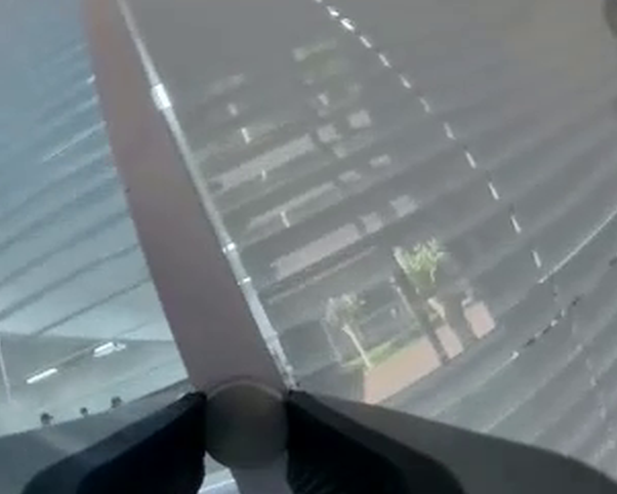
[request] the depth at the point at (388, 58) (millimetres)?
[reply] Around 189 millimetres.
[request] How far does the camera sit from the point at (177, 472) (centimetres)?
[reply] The camera is 7.8 centimetres from the point at (177, 472).
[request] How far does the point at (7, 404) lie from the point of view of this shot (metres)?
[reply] 0.122 metres.
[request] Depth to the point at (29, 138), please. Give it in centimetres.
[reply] About 17.1 centimetres.
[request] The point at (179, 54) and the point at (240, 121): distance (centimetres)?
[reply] Somewhere around 8.4 centimetres.
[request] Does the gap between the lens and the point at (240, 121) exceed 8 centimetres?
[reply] yes
